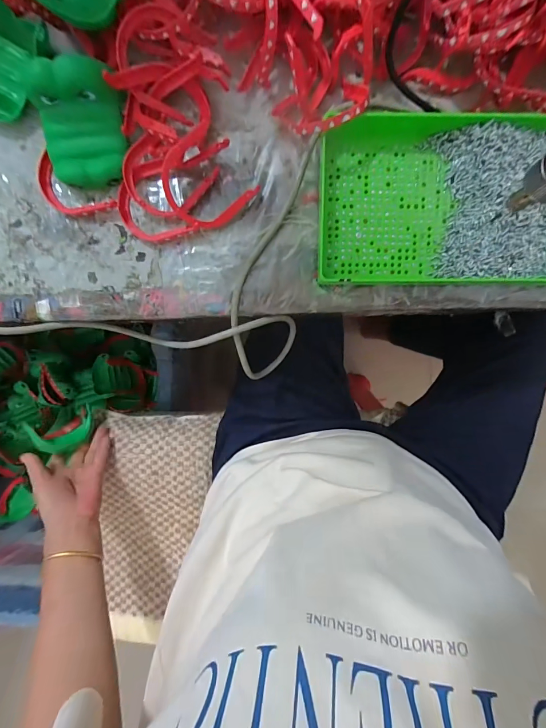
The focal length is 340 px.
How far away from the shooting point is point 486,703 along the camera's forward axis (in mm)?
156

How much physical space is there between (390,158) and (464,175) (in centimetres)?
7.1

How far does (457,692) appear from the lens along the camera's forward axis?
16.2 cm

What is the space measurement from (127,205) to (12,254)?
0.125 metres

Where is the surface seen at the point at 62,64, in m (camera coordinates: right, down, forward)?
(-0.172, -0.245, 0.277)

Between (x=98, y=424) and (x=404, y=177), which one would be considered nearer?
(x=404, y=177)

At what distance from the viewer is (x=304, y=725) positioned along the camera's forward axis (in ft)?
0.497

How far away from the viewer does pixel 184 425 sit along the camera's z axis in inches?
21.13

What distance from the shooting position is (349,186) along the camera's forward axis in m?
0.329

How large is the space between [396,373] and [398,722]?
94.9 centimetres

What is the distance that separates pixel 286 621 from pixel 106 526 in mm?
458

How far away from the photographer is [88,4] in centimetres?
28.4

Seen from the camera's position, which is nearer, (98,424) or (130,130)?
(130,130)

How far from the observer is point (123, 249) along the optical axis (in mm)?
341

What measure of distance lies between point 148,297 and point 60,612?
1.095 ft

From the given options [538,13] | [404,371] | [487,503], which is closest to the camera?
[538,13]

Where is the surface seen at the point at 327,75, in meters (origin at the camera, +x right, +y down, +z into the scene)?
(0.053, -0.281, 0.329)

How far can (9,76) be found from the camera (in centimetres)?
31.3

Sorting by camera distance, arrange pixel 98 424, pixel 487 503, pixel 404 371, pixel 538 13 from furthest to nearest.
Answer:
pixel 404 371, pixel 98 424, pixel 487 503, pixel 538 13

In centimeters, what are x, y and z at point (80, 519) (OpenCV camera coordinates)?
(-23.5, 19.0, 41.2)

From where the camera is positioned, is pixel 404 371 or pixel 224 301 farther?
pixel 404 371

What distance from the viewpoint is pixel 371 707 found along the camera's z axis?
0.155 meters

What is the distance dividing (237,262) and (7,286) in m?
0.231
